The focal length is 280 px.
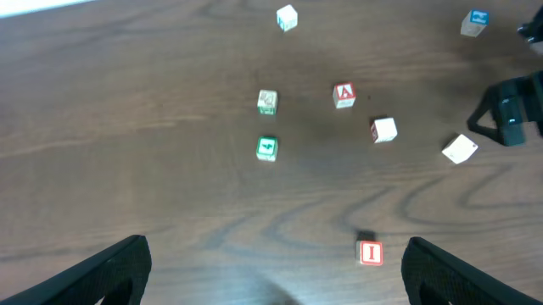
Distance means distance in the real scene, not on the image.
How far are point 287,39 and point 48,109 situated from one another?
49.1cm

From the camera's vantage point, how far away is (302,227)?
0.435m

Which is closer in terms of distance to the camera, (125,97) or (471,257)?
(471,257)

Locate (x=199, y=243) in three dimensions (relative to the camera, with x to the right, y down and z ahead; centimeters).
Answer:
(-11.8, 14.5, 44.0)

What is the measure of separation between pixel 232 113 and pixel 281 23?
0.205 meters

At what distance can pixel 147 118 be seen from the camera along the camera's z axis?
51.5 cm

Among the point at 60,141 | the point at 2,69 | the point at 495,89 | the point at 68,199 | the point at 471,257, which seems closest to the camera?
the point at 495,89

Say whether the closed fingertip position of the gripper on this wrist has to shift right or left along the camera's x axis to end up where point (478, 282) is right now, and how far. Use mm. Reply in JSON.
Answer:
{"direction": "right", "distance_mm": 48}

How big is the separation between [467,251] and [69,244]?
0.631 metres

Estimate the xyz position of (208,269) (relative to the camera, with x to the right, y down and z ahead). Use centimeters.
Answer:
(-10.2, 18.2, 42.7)

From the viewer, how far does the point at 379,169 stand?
45.2 cm

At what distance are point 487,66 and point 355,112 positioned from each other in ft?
0.832

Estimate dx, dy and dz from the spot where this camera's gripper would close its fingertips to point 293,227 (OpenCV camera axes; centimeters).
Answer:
(3.3, 8.4, 34.1)

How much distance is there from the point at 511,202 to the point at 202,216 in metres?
0.485

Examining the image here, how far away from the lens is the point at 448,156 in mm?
446

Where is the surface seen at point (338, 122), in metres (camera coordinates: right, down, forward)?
(0.114, -0.053, 0.482)

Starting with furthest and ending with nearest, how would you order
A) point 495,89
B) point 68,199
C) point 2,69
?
1. point 2,69
2. point 68,199
3. point 495,89

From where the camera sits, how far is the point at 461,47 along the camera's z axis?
0.506 m

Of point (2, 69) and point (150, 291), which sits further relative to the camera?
point (2, 69)

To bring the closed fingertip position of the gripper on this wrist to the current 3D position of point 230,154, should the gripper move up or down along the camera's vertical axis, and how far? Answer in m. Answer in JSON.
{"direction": "up", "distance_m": 0.031}

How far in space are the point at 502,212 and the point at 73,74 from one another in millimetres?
815

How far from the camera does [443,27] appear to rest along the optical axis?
52.1 cm

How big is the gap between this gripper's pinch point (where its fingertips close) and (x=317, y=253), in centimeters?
35.4

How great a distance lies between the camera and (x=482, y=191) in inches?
16.88

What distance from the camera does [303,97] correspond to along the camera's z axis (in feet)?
1.646

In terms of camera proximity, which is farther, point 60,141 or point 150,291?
point 60,141

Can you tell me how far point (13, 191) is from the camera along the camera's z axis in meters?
0.493
